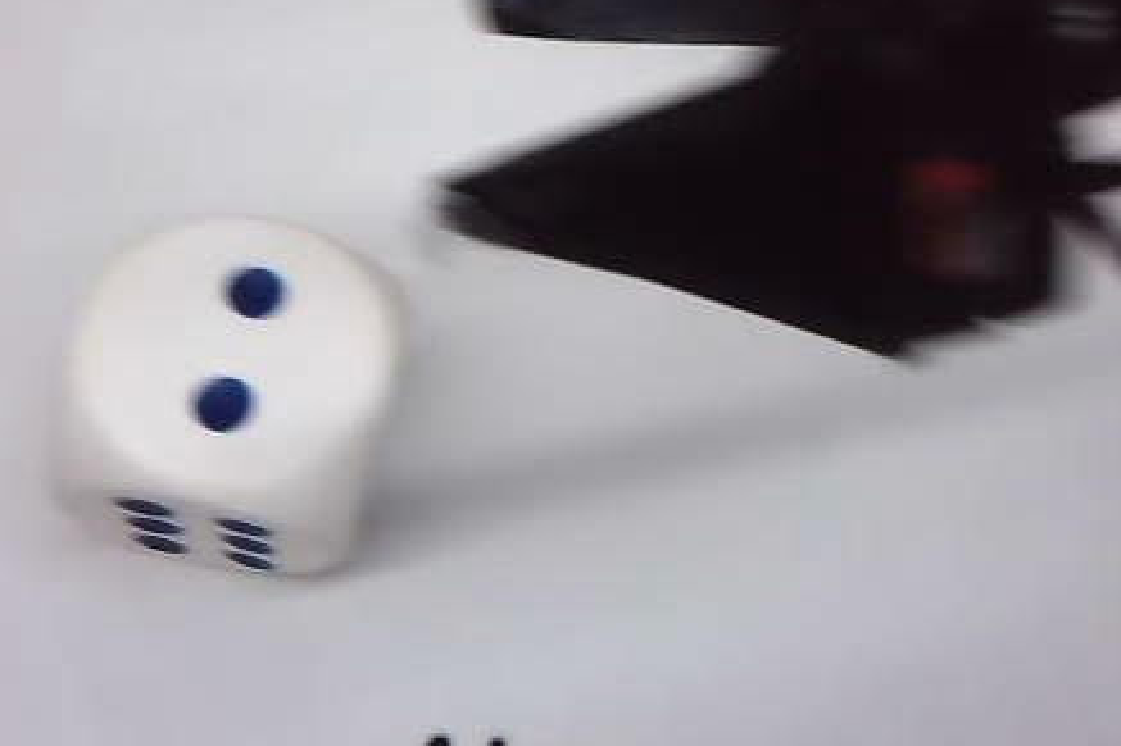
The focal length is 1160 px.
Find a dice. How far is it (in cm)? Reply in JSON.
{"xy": [234, 390], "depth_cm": 29.6}
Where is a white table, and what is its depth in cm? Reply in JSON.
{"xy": [888, 598], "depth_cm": 40.2}
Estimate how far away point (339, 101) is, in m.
0.438
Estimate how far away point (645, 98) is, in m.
0.473
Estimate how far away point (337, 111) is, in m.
0.436
